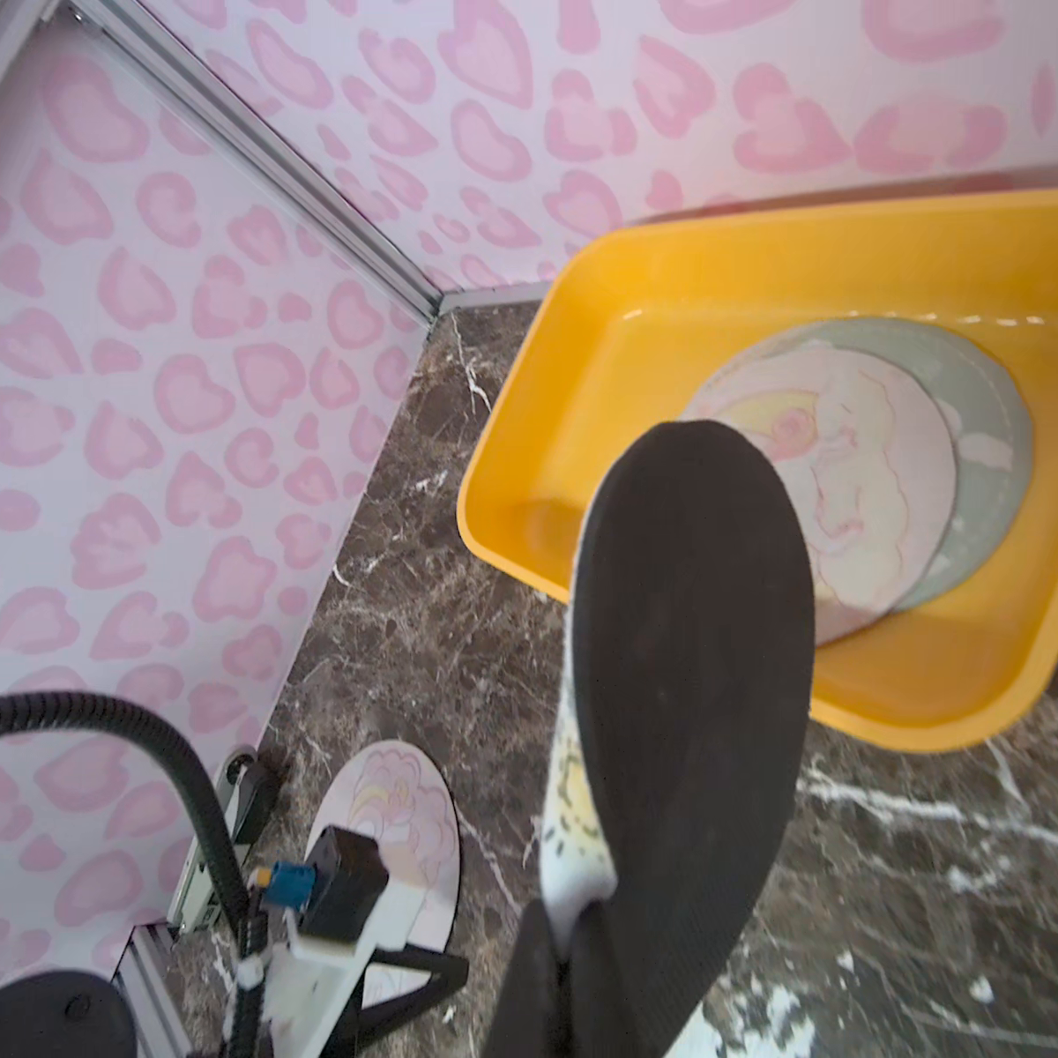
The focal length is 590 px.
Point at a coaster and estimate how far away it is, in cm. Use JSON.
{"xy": [835, 413], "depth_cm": 35.1}
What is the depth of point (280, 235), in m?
0.62
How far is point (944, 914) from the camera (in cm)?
26.3
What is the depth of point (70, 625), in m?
0.55
